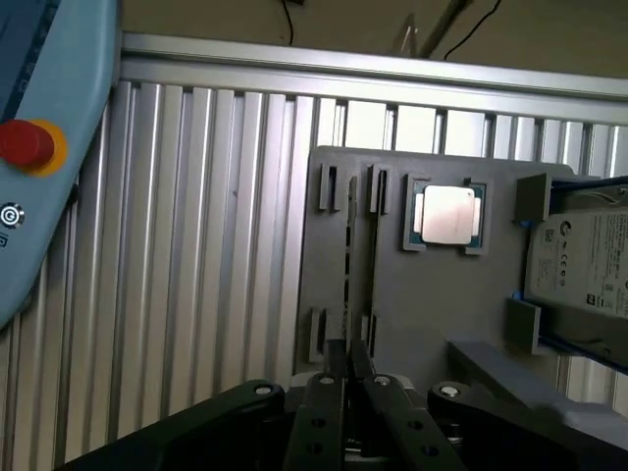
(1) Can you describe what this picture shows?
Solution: A black gripper reaches over a grooved metal table holding a grey fixture with a computer processor, a hard drive at the right, and a blue control device with a red button at the left.
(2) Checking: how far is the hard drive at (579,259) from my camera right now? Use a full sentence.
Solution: From the lens, the hard drive at (579,259) is about 0.241 m away.
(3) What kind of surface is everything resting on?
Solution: Things are resting on a ridged, silvery work surface with long parallel grooves.
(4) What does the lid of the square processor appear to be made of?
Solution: It appears to be made of smooth, shiny metal.
